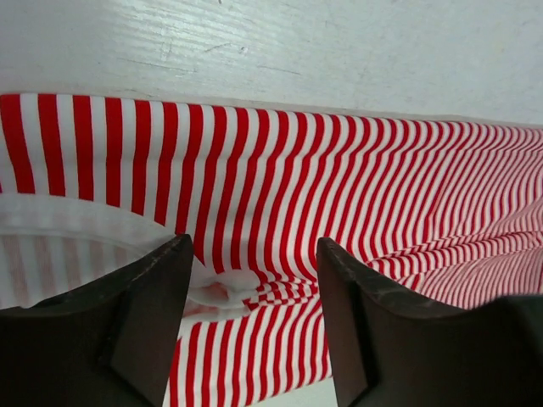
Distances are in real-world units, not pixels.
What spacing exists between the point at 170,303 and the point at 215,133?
0.068 meters

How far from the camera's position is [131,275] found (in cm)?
9.7

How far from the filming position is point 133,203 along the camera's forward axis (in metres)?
0.138

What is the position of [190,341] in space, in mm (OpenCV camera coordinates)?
(-41, 75, 184)

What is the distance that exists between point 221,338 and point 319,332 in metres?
0.075

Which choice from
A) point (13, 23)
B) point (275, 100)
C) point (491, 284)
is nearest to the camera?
point (13, 23)

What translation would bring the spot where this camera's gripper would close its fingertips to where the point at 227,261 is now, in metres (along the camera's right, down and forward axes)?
(-0.014, 0.011, 0.022)

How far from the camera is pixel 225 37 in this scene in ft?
0.425

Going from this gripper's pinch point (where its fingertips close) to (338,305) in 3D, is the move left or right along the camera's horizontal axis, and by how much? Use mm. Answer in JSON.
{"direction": "right", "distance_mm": 27}

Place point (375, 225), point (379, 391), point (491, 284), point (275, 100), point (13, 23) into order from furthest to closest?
1. point (491, 284)
2. point (375, 225)
3. point (275, 100)
4. point (13, 23)
5. point (379, 391)

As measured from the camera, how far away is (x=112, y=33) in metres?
0.112

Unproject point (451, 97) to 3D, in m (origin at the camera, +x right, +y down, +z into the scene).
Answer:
(0.114, -0.067, 0.201)

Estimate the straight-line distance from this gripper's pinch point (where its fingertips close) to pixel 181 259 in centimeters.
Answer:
3.3

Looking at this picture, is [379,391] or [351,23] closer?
[379,391]

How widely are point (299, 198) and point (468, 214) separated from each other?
16.5cm

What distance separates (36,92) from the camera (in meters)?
0.110

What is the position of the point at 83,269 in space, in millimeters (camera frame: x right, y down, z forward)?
(-77, 27, 141)

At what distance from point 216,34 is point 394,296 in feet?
0.367

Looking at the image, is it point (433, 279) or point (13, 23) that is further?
point (433, 279)

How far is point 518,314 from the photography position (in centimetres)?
3.3

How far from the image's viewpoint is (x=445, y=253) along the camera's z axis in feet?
0.871

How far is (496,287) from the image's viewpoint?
0.351 m

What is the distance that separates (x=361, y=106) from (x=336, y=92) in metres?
0.019

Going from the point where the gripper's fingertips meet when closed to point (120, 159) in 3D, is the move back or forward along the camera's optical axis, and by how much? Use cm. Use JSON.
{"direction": "back", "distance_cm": 2.3}

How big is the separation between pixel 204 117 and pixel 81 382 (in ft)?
0.323

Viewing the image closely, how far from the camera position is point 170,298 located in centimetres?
11.5

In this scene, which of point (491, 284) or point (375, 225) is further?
point (491, 284)
